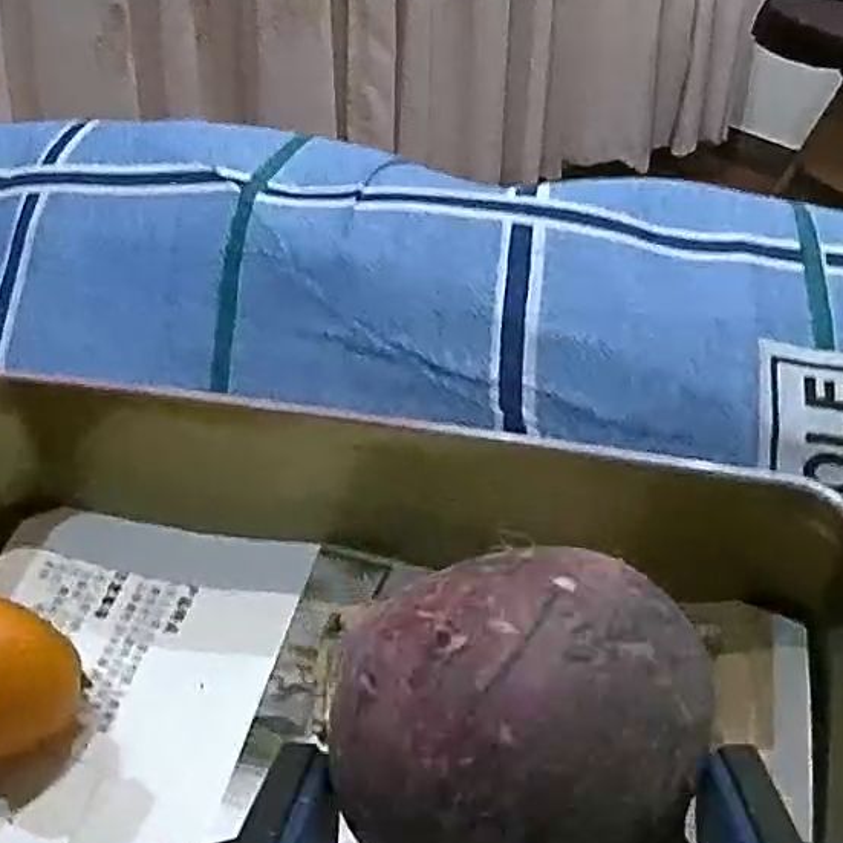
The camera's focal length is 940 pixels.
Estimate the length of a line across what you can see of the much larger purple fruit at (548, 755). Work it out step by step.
Physical span ≈ 4.3 cm
Edge pixels: (333, 760), (706, 752)
Span in pixels = √((706 − 333)² + (760 − 752)²) = 373 px
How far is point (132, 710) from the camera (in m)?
0.182
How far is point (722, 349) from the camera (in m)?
0.217
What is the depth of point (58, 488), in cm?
21.5
